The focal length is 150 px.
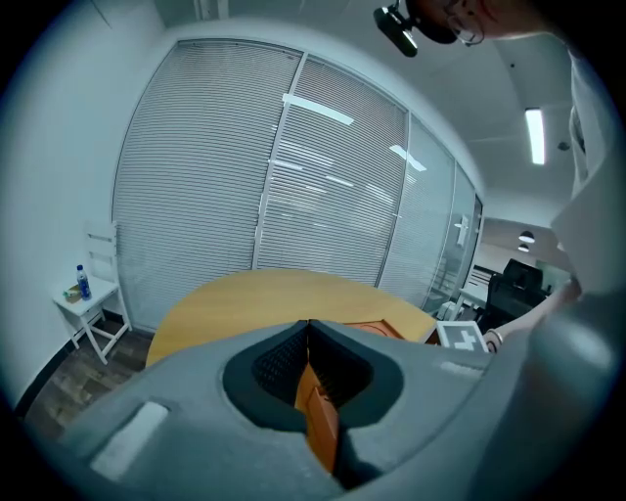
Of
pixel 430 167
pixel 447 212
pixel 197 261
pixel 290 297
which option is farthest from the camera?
pixel 447 212

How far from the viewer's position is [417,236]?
1383 mm

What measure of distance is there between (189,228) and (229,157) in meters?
0.49

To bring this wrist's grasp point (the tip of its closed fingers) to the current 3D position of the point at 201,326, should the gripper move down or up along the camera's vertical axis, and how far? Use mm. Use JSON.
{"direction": "down", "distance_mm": 137}

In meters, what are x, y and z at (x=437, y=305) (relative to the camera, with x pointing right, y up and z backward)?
(2.222, -1.007, -2.059)

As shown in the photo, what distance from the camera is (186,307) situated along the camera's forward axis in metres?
0.33

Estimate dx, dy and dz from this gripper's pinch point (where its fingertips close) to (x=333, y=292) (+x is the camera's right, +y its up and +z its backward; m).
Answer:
(0.090, -0.151, -0.569)

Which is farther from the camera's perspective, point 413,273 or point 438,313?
point 438,313

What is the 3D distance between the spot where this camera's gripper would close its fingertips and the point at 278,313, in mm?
371

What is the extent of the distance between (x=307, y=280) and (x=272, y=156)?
0.76 metres

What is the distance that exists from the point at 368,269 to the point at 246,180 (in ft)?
3.79

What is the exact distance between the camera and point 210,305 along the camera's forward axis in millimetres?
375

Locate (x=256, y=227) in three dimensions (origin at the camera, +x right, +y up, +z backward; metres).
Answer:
(-0.340, 0.133, -0.869)

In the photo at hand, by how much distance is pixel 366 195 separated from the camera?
107.1 centimetres

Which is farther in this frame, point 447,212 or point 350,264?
point 447,212

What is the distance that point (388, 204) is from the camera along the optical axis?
3.818ft

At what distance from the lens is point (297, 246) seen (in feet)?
3.24

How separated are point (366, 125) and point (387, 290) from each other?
5.012 ft

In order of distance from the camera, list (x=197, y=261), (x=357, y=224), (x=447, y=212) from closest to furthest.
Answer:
(x=197, y=261)
(x=357, y=224)
(x=447, y=212)

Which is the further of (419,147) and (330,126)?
(419,147)

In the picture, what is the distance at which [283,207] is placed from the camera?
2.948ft

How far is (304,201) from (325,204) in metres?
0.15

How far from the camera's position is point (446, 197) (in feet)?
4.79

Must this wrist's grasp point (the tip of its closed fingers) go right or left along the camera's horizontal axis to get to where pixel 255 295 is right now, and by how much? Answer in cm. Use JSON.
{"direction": "left", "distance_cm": 21.5}

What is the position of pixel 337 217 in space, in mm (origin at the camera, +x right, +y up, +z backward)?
(184, 225, -1036)

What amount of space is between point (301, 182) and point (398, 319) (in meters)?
0.91

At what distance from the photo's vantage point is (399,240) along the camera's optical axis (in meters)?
1.30
